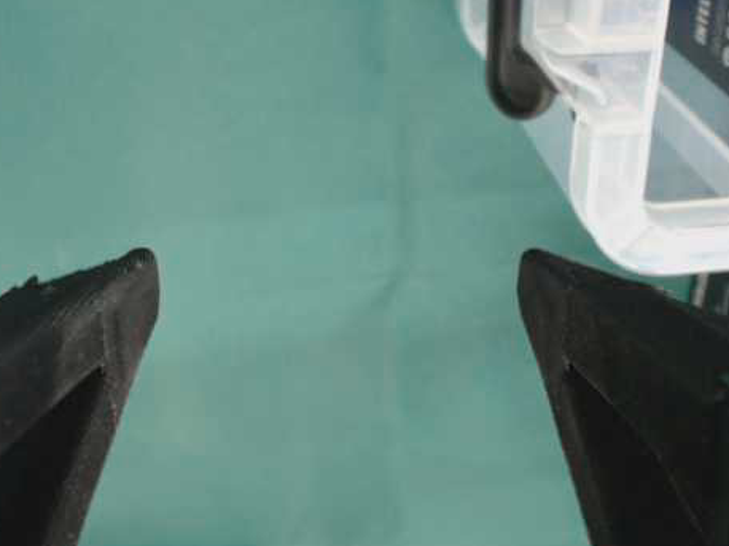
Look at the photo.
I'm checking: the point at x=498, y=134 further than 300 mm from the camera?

yep

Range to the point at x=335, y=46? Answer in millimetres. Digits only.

378

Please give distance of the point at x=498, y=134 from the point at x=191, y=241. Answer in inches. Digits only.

5.2

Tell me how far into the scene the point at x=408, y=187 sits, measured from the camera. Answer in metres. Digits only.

0.414

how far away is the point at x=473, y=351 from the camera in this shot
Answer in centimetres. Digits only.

46.5

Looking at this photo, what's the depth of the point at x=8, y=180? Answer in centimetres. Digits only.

38.7

